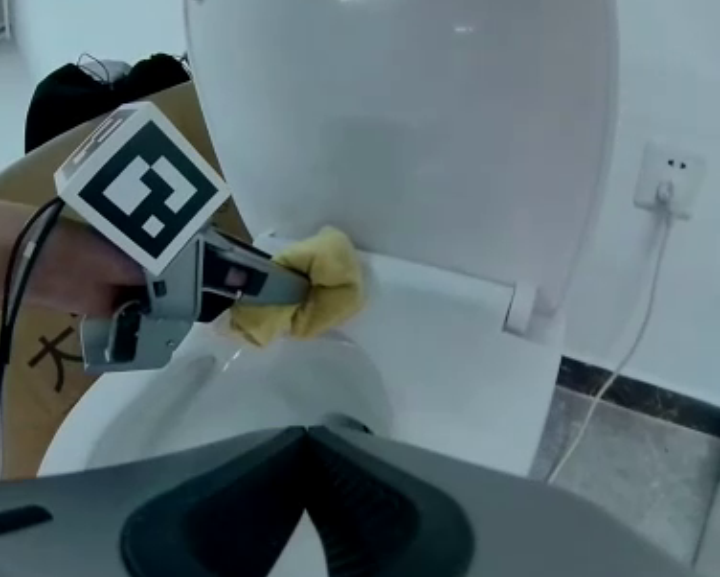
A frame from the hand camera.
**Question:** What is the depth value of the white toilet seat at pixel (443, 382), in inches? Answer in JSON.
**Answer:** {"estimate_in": 7.3}

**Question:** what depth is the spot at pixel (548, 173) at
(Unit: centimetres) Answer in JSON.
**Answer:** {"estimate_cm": 15.5}

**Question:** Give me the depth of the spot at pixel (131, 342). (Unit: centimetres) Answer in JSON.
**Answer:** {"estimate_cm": 15.4}

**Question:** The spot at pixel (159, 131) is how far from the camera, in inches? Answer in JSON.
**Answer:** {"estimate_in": 4.3}

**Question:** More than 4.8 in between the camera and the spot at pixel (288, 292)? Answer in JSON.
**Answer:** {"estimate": true}

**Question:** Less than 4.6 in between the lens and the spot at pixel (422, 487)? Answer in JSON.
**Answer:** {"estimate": true}

